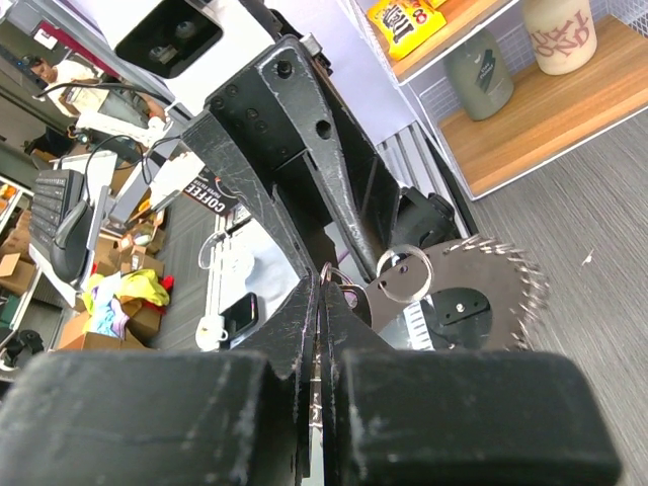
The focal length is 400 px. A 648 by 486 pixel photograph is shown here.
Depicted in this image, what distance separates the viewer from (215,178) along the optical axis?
969 millimetres

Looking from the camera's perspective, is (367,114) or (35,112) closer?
(367,114)

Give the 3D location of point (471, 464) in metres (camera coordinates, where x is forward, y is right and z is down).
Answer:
(0.029, 0.011, 0.017)

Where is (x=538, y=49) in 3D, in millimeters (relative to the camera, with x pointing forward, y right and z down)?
(571, 309, -282)

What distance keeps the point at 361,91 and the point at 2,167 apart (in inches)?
189.04

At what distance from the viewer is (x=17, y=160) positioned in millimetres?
4203

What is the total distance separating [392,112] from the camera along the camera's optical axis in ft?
2.420

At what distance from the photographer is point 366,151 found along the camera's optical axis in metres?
0.208

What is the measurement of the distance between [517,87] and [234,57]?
0.571 meters

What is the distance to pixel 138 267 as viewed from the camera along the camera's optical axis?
2783 millimetres

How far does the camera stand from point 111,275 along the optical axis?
260.5 cm

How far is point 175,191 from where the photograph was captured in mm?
1280

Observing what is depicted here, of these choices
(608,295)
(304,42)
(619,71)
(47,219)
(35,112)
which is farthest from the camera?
(35,112)

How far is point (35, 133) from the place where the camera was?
4.313 m

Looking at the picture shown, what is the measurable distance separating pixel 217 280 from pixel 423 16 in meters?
0.704

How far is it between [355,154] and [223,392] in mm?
177

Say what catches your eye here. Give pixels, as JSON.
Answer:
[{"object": "thin silvery ring", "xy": [331, 274]}, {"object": "flat silvery spiky disc", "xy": [501, 271]}]

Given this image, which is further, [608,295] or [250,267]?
[250,267]
